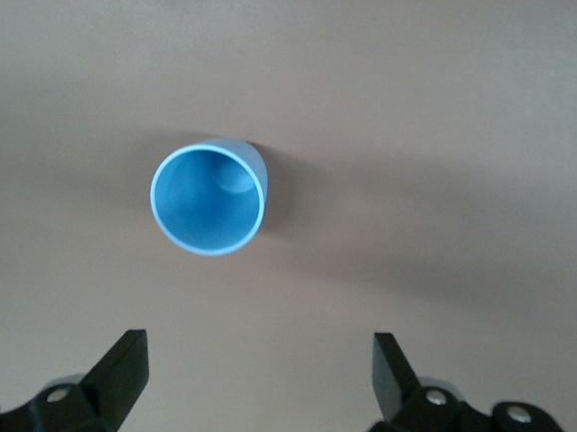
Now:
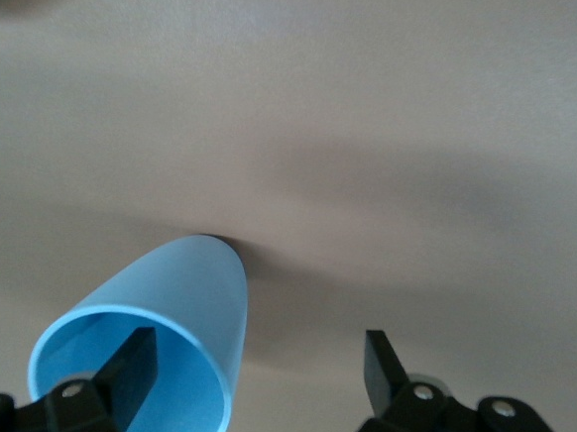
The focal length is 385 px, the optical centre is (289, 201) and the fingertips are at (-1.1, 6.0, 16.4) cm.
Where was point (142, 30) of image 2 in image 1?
[200, 0]
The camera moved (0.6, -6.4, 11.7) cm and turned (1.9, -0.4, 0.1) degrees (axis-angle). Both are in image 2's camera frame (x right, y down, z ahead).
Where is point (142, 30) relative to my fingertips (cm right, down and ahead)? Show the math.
In image 1: (200, 0)
Lens distortion: small
Corrected for the turn = (200, 0) rotated by (-1.9, 0.4, -0.1) degrees = (204, 16)
Parallax in x = 204 − 142 = 62 px
Pixels from centre = 204 − 289 = -85 px
Depth = (focal length × move right − pixels from centre × move ahead) / parallax = (385 × 0.6 − (-85) × 11.7) / 62 = (231 − (-994.5)) / 62 = 1225.5 / 62 = 19.8 cm
Right of the camera ≈ -7.6 cm
Down from the camera ≈ -8.9 cm
From the fingertips = (right, down, depth) − fingertips = (-7.6, -8.9, 19.8) − (-1.1, 6.0, 16.4) = (-6.5, -14.9, 3.4) cm
Would closing now pinch that exact spot? no
